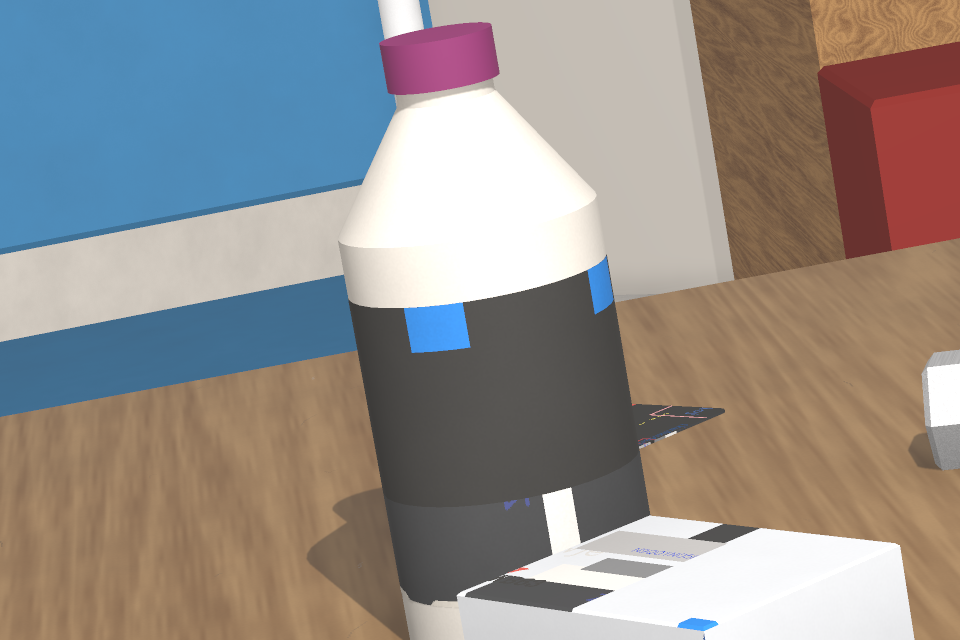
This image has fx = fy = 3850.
**Question:** How far away from the viewer does the bottle at [483, 334] sit? Tell me briefly.
**Answer:** Roughly 991 mm.

**Question:** Where along the depth axis is the surface at [774, 43], counting from the camera? Tell me briefly.
**Answer:** I'd say 3770 mm.

**Question:** Determine the distance from the surface at [841, 568] to the bottle at [483, 334]. Tell me briefly.
**Answer:** Straight line: 118 mm.

**Question:** When you look at this picture and think about how far things are from the camera, which would you say is nearer, the surface at [368, 284] or the surface at [707, 234]? Tell me briefly.
**Answer:** It looks like the surface at [368, 284] is nearer.

**Question:** Tell me the depth offset from the surface at [841, 568] to the surface at [210, 442]. Tell me briefly.
**Answer:** About 392 mm.

**Question:** Estimate depth: the surface at [552, 233]. Tell me briefly.
**Answer:** I'd estimate 993 mm.

**Question:** Give an estimate of the distance between the surface at [368, 284] and the surface at [552, 233]. Tell me briefly.
**Answer:** Looks like 50 mm.

